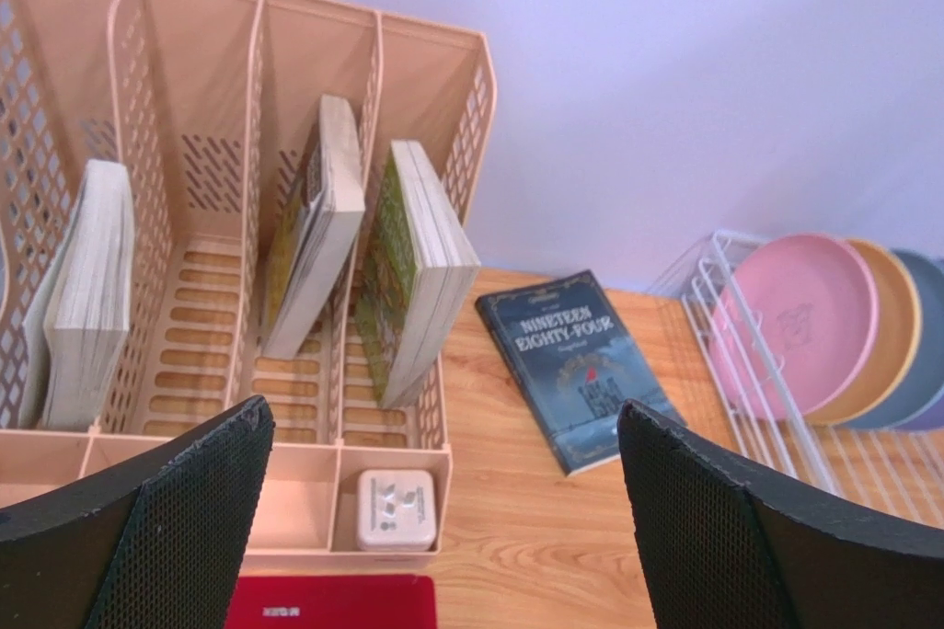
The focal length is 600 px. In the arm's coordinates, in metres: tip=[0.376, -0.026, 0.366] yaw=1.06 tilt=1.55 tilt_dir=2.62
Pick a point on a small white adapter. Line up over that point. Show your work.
Small white adapter: at (395, 490)
Going straight down, the gripper lands: below the picture
Gap right in the picture ≈ 0.032 m
Gap up in the picture ≈ 0.109 m
Picture right, in the arm's axes = (cos(yaw), sin(yaw)) = (cos(1.06), sin(1.06)) = (0.489, 0.872)
Picture up, in the arm's axes = (-sin(yaw), cos(yaw)) = (-0.872, 0.489)
Move = gap right * picture right + gap up * picture up = 0.032 * (0.489, 0.872) + 0.109 * (-0.872, 0.489) = (-0.079, 0.081) m
Goal = tip + move = (0.376, -0.026) + (-0.079, 0.081) = (0.297, 0.055) m
Distance to move = sqrt((-0.079)^2 + 0.081^2) = 0.113 m
Already lined up (within 0.02 m)? 0.113 >= 0.02, so no
